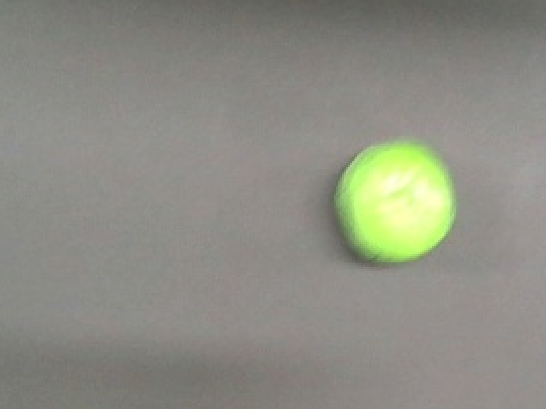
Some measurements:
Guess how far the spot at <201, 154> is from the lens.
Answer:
I'd say 50.5 centimeters.
